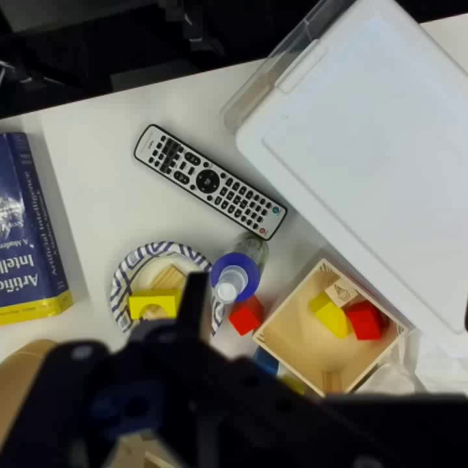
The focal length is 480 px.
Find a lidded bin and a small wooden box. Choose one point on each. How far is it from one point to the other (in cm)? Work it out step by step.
Lidded bin: pixel (419, 163), depth ≈ 48.1 cm
Small wooden box: pixel (306, 331), depth ≈ 64.5 cm
Gap in the image plane ≈ 22.4 cm
Depth gap = 64.5 − 48.1 = 16.4 cm
Straight-line distance = √(gap in the image plane² + depth gap²) = √(22.4² + 16.4²) = 27.8 cm
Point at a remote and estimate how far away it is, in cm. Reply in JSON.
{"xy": [210, 182], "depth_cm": 60.3}
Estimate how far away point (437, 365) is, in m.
0.618
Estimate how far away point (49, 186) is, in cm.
64.8
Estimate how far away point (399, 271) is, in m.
0.501
